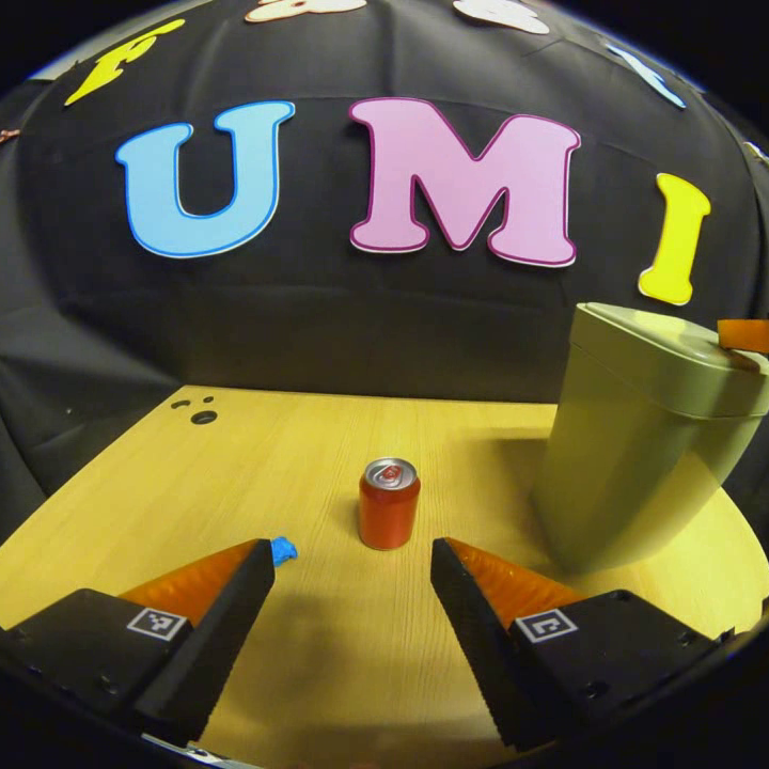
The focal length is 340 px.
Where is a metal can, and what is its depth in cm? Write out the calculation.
Position in the image: (389, 504)
Endpoints: (360, 503), (417, 505)
Apparent span = sqrt((417 - 360)**2 + (505 - 503)**2) = 57 px
True span ~ 5.6 cm
Distance = focal length * true span / apparent span = 340 * 5.6 / 57 = 33.4 cm
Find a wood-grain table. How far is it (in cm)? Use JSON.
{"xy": [264, 471], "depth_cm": 48.5}
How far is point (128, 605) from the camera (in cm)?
6.9
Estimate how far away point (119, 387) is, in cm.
67.1
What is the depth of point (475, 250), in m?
0.45
